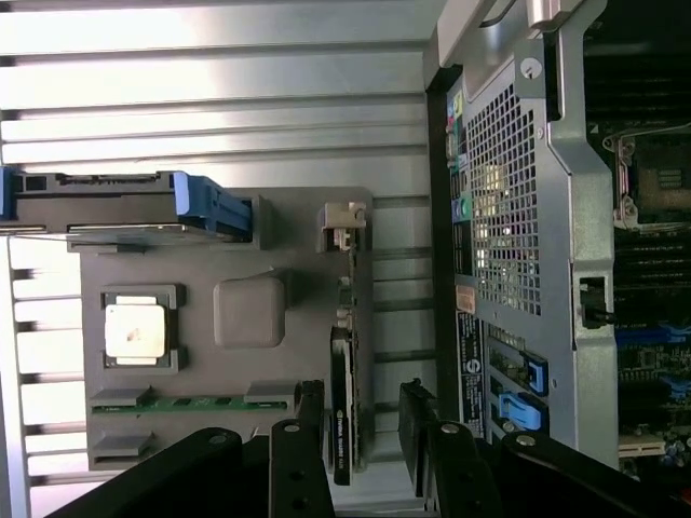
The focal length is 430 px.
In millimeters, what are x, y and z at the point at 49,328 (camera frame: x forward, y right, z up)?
(324, -228, -50)

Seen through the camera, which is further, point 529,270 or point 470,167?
point 470,167

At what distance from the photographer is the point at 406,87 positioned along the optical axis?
32.5cm

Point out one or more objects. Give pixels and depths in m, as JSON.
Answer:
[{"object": "pale bracket", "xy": [342, 221], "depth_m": 0.201}, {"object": "gpu", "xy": [342, 405], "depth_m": 0.249}]

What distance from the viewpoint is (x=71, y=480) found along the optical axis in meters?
0.327

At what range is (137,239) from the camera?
0.745 feet

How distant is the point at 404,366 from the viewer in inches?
13.06

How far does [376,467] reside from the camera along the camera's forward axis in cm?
33.2

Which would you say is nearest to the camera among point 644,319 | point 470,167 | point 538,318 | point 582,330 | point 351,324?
point 582,330

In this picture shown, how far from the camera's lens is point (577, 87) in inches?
6.87

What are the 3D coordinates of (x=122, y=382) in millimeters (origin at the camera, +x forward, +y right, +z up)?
(314, -166, -88)

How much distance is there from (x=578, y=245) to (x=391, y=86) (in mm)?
215

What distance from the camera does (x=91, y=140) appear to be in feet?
1.055

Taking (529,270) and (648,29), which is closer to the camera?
(529,270)

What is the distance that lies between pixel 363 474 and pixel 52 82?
1.264 feet

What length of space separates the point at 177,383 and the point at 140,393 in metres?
0.026

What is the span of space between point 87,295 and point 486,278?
0.283 metres

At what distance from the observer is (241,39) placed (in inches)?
12.64
